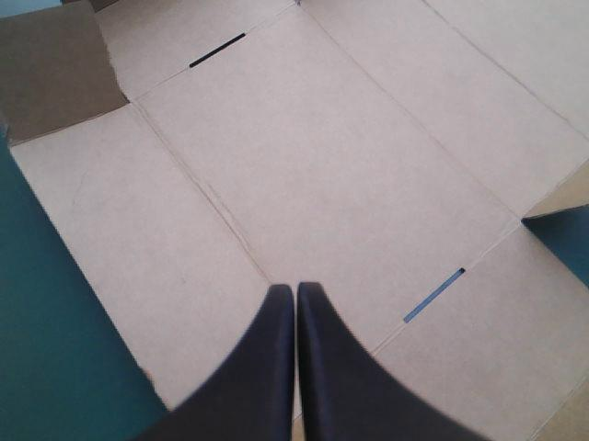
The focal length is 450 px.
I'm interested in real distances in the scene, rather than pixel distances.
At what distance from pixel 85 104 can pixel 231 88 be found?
0.382ft

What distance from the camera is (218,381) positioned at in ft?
0.243

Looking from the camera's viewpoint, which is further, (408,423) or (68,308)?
(68,308)

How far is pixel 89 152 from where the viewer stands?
13.65 inches

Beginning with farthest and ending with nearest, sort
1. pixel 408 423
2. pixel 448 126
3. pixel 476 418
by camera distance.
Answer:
pixel 448 126 > pixel 476 418 > pixel 408 423

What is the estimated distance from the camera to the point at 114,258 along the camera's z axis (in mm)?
318

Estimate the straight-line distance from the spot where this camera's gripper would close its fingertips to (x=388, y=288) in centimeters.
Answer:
21.3

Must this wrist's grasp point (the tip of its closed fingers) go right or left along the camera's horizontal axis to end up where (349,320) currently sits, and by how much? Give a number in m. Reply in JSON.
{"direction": "right", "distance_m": 0.038}

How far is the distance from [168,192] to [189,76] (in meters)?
0.103

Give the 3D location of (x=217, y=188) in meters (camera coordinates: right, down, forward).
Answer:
(-0.054, -0.007, 0.339)

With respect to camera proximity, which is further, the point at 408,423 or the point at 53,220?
the point at 53,220

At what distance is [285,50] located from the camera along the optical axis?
39.0cm

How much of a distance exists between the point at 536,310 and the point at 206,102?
0.287 metres

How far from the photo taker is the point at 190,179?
0.339m

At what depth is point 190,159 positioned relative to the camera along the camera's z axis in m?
0.345

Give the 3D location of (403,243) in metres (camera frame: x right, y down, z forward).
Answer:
(0.082, 0.034, 0.332)

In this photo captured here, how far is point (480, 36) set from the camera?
1.322ft

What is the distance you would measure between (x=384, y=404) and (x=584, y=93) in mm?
413

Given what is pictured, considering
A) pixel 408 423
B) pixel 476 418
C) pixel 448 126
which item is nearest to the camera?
pixel 408 423

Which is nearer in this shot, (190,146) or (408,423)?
(408,423)

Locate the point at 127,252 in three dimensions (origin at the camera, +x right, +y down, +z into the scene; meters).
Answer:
(-0.114, 0.038, 0.320)

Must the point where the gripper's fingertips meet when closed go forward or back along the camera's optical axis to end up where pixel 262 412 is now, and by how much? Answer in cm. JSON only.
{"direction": "back", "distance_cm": 5.6}

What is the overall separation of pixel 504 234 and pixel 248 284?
190 millimetres

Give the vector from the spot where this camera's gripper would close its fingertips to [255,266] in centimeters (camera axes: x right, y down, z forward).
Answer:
(-2.6, 1.7, 20.0)

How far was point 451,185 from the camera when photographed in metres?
0.350

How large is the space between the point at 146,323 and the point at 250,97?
0.623 feet

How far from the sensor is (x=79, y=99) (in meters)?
0.365
